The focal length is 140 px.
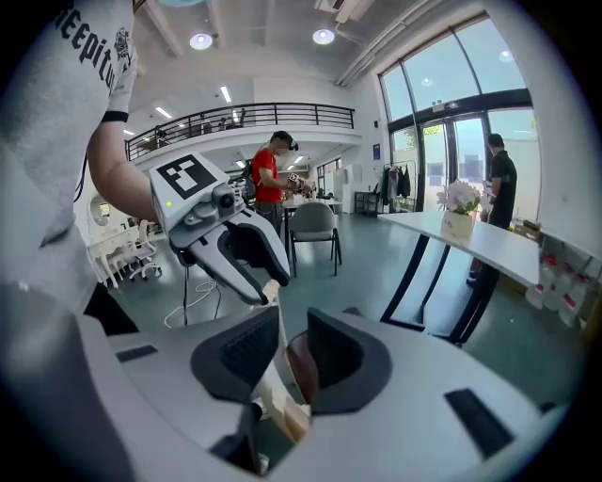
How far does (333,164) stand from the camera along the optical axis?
196.16 inches

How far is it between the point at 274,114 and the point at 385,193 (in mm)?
3773

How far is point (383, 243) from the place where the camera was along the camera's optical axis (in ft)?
7.212

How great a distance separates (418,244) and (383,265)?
113.0 cm

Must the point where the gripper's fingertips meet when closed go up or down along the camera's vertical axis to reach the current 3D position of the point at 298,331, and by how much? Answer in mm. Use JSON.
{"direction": "down", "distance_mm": 598}

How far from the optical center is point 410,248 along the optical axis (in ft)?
6.329

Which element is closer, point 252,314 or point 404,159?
point 252,314

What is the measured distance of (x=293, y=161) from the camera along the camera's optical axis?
4.940 metres

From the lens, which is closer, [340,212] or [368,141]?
[368,141]

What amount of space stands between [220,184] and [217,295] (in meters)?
1.467

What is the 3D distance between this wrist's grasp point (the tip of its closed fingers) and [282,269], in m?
0.062

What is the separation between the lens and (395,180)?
3.001 m

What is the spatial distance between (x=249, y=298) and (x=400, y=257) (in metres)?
2.221

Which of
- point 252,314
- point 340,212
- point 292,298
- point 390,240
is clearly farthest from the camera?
point 340,212

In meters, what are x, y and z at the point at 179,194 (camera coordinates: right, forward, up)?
(-0.114, 0.114, 0.045)

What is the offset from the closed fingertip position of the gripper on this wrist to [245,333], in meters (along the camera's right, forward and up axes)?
(-0.021, -0.036, -0.001)

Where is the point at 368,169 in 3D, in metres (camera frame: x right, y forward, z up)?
(2.272, 3.806, 2.153)

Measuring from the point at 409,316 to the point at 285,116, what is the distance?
4.902m

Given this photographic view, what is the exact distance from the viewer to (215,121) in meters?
2.948

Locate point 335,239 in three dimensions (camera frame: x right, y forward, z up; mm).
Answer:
(445, 1501, 4)

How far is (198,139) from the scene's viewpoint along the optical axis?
9.556 feet

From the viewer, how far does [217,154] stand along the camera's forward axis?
369.6 centimetres

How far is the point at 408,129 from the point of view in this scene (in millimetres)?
2302

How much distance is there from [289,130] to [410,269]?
4.272 meters

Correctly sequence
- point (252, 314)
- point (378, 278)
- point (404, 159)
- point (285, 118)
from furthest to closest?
point (285, 118), point (404, 159), point (378, 278), point (252, 314)

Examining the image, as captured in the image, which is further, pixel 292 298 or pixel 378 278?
pixel 378 278

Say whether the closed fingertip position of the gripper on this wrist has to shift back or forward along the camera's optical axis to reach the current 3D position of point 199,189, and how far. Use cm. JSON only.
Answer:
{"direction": "forward", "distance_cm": 2.3}
